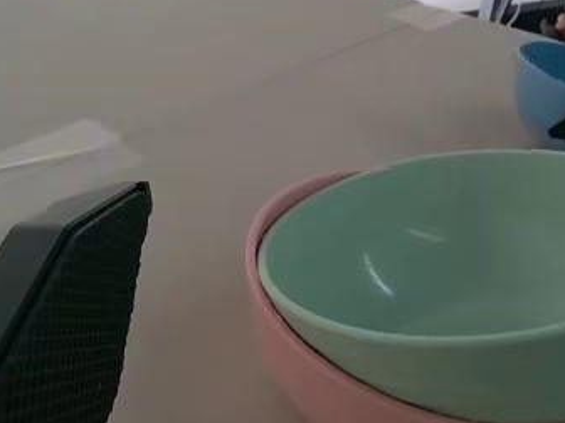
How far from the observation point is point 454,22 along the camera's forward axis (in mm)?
738

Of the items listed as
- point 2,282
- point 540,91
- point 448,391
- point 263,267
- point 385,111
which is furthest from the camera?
point 385,111

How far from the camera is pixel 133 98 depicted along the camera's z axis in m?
0.451

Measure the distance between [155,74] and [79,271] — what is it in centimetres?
43.1

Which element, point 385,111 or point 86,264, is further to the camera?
point 385,111

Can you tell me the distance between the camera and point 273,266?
0.733 feet

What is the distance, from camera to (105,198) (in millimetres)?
91

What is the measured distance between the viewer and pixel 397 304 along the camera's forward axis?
0.262m

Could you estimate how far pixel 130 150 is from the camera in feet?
1.289

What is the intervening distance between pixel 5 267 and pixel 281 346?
0.130 m

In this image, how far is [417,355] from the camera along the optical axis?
0.164 m

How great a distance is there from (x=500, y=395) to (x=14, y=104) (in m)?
0.361

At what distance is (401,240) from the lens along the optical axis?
268 millimetres

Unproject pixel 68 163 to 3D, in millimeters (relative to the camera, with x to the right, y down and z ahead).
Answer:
(-119, -27, 374)

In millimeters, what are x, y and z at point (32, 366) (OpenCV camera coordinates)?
(-24, 15, 67)

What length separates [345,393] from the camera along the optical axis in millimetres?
182

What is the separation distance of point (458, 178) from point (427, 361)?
0.119m

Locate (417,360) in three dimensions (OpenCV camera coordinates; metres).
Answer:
(0.033, 0.036, 0.165)

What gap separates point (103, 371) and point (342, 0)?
0.723m

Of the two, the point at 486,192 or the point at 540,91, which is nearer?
the point at 486,192

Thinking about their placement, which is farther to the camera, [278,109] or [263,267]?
[278,109]

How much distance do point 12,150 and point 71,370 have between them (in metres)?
0.334

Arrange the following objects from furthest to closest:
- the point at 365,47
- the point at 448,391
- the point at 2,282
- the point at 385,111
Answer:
1. the point at 365,47
2. the point at 385,111
3. the point at 448,391
4. the point at 2,282
